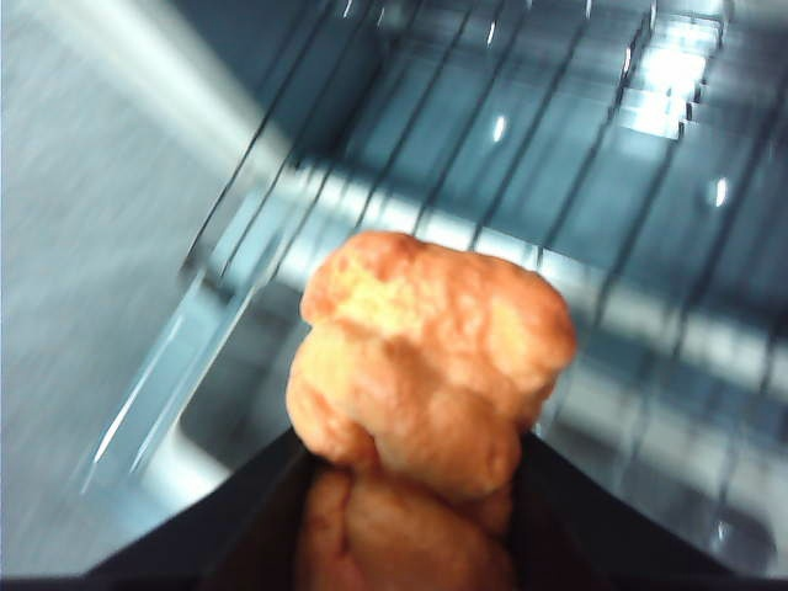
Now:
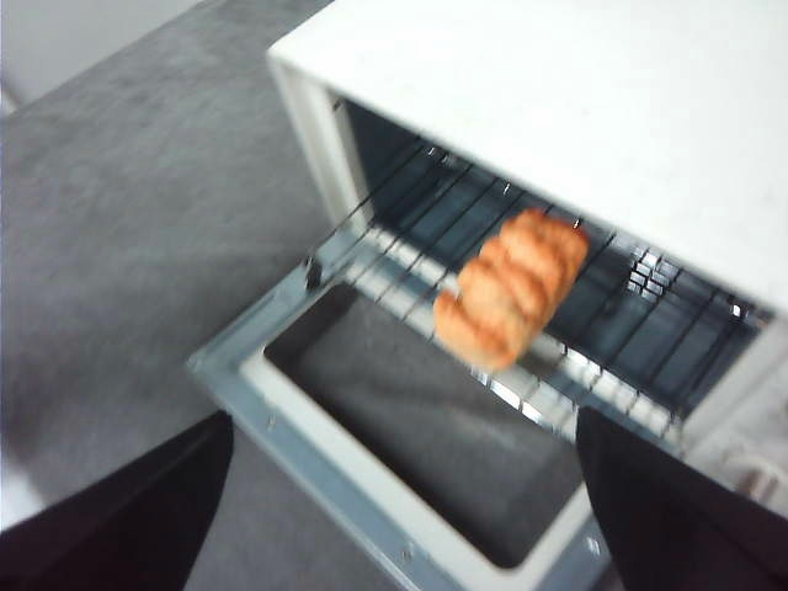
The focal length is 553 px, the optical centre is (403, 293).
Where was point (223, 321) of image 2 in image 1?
[139, 372]
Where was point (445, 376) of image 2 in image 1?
hidden
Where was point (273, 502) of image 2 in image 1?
out of view
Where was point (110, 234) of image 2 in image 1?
out of view
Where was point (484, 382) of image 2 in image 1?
hidden
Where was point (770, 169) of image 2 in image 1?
out of view
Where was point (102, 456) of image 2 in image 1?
out of view
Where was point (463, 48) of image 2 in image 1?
out of view
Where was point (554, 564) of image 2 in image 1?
out of view
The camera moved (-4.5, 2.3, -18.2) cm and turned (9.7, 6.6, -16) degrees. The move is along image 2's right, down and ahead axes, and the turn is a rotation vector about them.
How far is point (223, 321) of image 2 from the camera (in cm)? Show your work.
Same point in image 1: (139, 372)
Lens distortion: small
Without the rotation = (139, 372) rotated by (-9.7, -6.6, 16) degrees = (20, 384)
Disparity in x = 20 - 223 = -203 px
Pixels from centre = 20 - 403 = -383 px
Depth = (focal length · move right - pixels from centre · move ahead) / disparity = (553 · (-4.5) - (-383) · (-18.2)) / (-203) = (-2488.5 - 6970.6) / (-203) = -9459.1 / (-203) = 46.6 cm
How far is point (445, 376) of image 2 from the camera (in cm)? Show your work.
Same point in image 1: hidden, so can't triangulate
Depth ≈ 41.7 cm
